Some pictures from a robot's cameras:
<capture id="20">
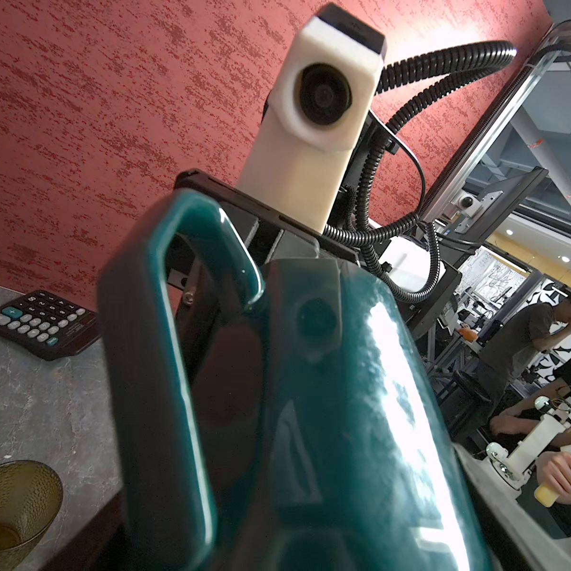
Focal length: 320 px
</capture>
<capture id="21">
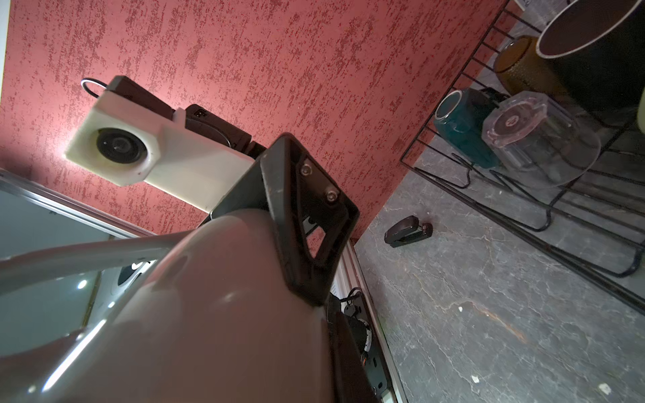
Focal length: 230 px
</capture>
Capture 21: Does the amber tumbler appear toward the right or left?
right
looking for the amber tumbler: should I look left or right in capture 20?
left
